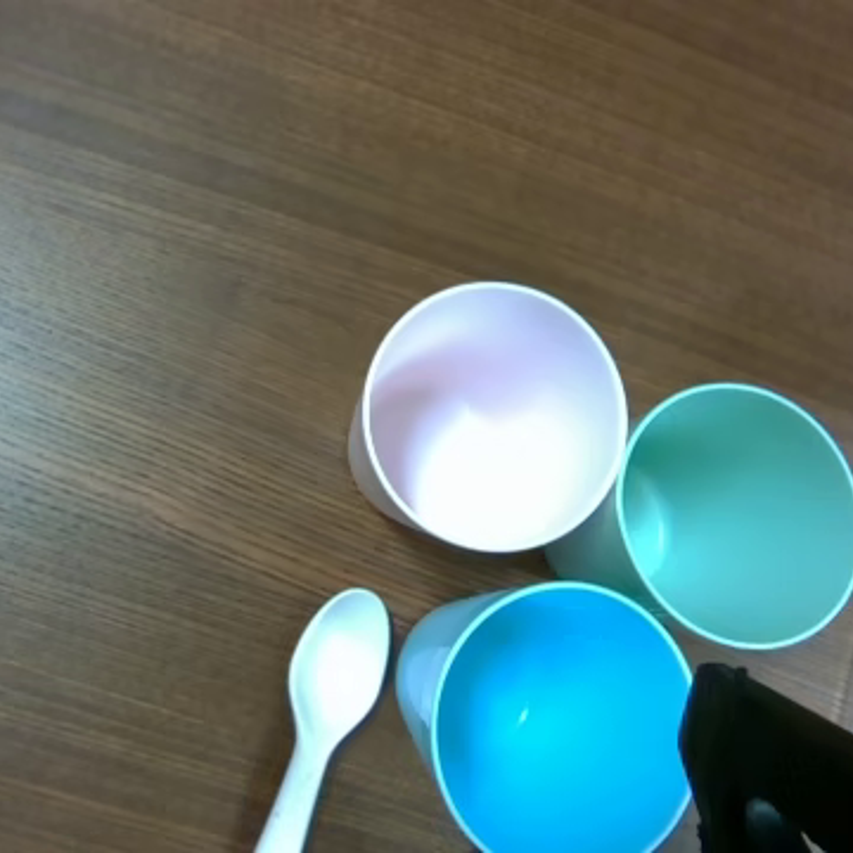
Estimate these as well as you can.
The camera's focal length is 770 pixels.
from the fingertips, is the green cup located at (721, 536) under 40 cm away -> Yes
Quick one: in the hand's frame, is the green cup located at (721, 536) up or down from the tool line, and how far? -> 8.0 cm down
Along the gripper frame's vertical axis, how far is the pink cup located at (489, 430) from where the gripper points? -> 5.5 cm down
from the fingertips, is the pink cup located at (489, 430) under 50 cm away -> Yes
